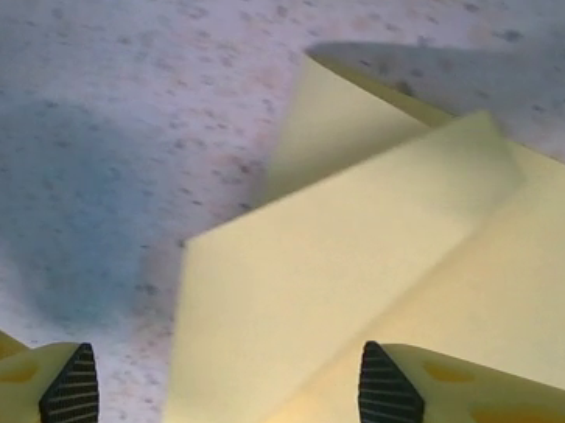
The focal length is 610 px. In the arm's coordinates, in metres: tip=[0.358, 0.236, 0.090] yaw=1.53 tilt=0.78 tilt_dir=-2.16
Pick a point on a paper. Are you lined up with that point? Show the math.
Paper: at (410, 227)
Going straight down, the gripper lands at: (423, 269)
Offset right in the picture ≈ -0.003 m
Offset up in the picture ≈ 0.011 m
Picture right, in the arm's axes = (cos(yaw), sin(yaw)) = (cos(1.53), sin(1.53)) = (0.041, 0.999)
Picture up, in the arm's axes = (-sin(yaw), cos(yaw)) = (-0.999, 0.041)
Move = offset right × picture right + offset up × picture up = -0.003 × (0.041, 0.999) + 0.011 × (-0.999, 0.041) = (-0.011, -0.003) m
New position = tip + move = (0.358, 0.236) + (-0.011, -0.003) = (0.347, 0.233) m
Length of the move = √((-0.011)² + (-0.003)²) = 0.011 m
Lined up (within 0.02 m)? 0.011 < 0.02, so yes
